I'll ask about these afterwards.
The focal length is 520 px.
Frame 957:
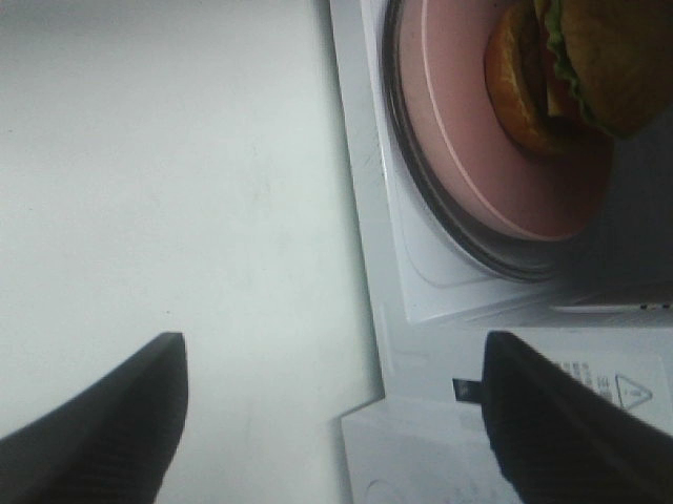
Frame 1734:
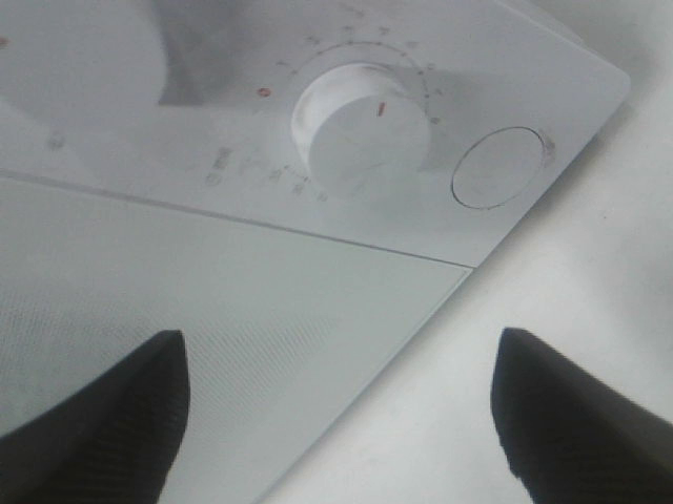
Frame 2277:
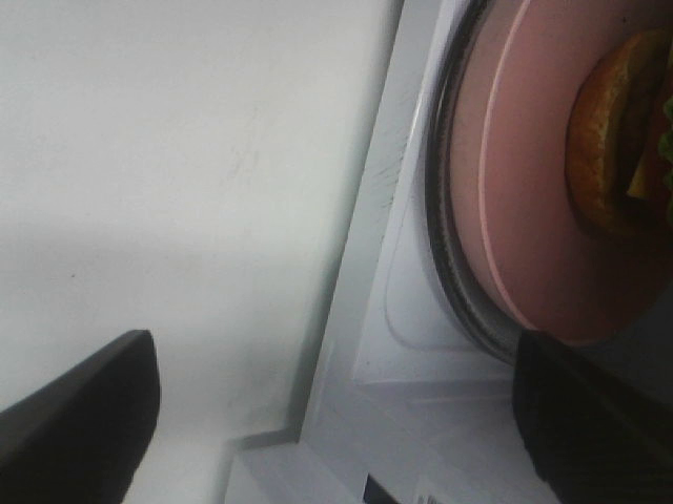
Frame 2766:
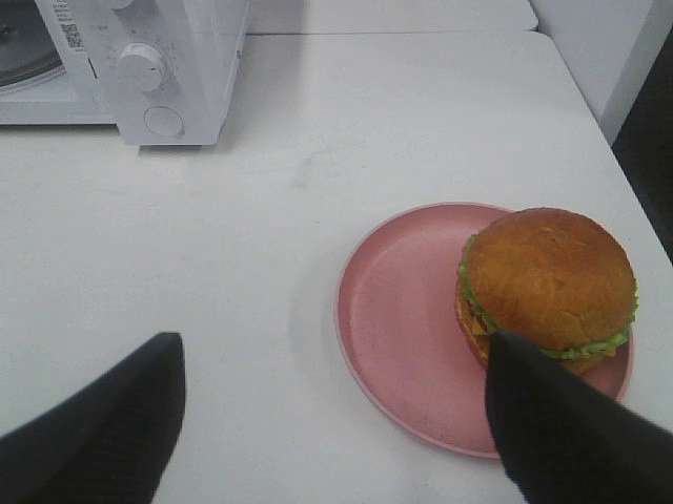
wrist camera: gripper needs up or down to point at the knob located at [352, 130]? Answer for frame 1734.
Pointing the TCP at the knob located at [352, 130] means moving it in the image up.
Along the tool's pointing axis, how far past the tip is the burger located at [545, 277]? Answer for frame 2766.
The axial distance from the jaws to the burger located at [545, 277] is 0.172m.
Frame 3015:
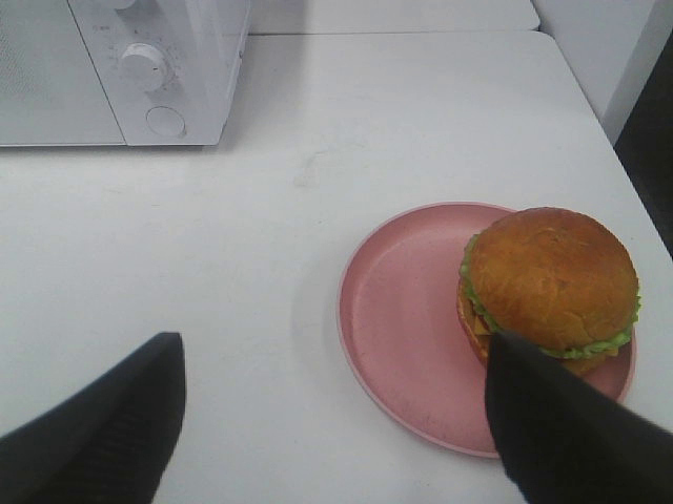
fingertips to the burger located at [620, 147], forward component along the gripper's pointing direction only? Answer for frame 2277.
The forward distance from the fingertips along the tool axis to the burger located at [620, 147] is 0.158m.
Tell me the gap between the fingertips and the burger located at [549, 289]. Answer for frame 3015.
The distance from the fingertips to the burger located at [549, 289] is 0.220m.
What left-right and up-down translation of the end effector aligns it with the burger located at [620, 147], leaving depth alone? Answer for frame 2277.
In the wrist camera view, aligning the jaws with the burger located at [620, 147] takes a move of 0.145m to the right and 0.017m up.
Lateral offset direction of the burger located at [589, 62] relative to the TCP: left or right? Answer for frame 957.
The lateral correction needed for the burger located at [589, 62] is to the right.
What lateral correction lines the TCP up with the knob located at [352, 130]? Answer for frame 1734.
Compared with the fingertips, the knob located at [352, 130] sits off to the side by 0.005m to the right.
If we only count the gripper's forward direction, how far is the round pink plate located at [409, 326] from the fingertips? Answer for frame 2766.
The forward offset of the round pink plate located at [409, 326] from the gripper's fingertips along the approach axis is 0.242m.
